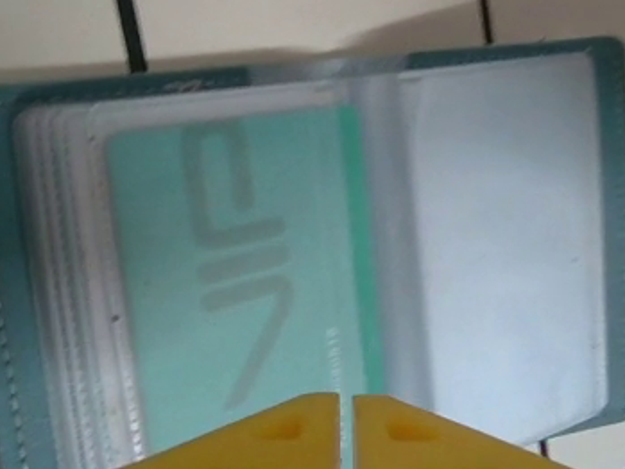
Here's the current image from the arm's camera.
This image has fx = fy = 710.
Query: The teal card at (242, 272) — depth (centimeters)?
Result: 14.2cm
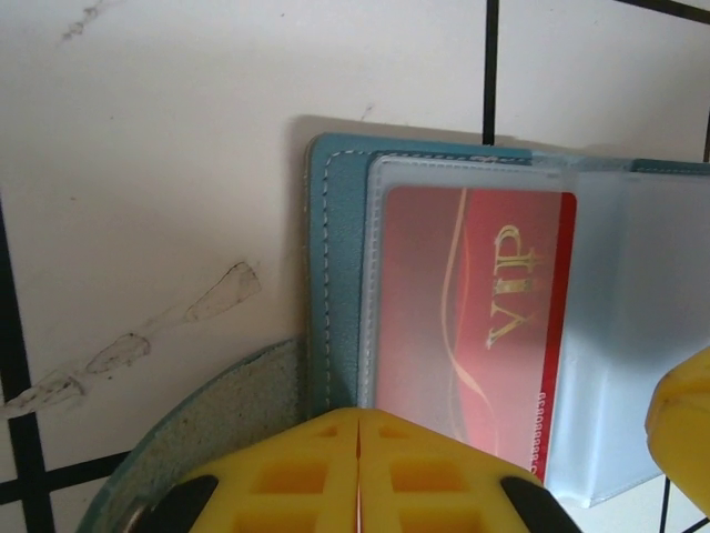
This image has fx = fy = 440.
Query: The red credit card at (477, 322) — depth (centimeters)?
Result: 10.2cm
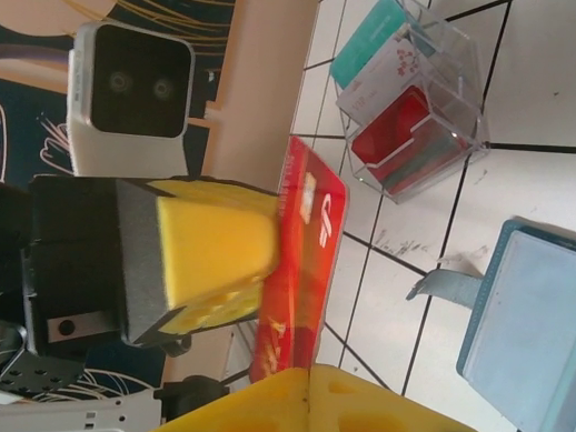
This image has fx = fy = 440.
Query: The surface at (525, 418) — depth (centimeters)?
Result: 22.1cm
